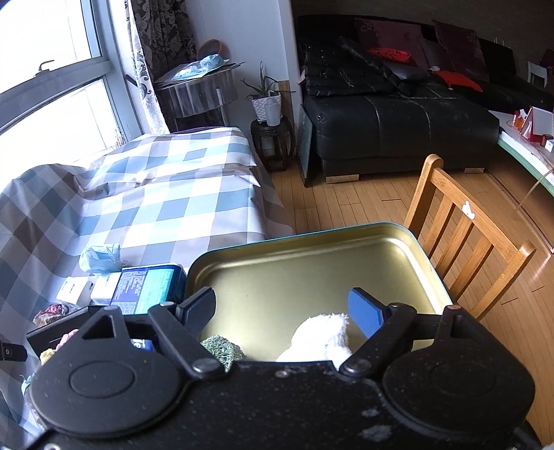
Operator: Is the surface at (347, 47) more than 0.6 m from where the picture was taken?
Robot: yes
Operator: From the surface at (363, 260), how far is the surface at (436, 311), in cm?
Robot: Approximately 12.3 cm.
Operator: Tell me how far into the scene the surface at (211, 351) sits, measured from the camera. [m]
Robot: Somewhere near 0.222 m.
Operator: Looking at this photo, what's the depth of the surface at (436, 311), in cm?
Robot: About 25.8 cm.
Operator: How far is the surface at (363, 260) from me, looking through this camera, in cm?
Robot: I'd say 34.0 cm.
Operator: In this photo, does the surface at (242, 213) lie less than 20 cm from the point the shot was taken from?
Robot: no
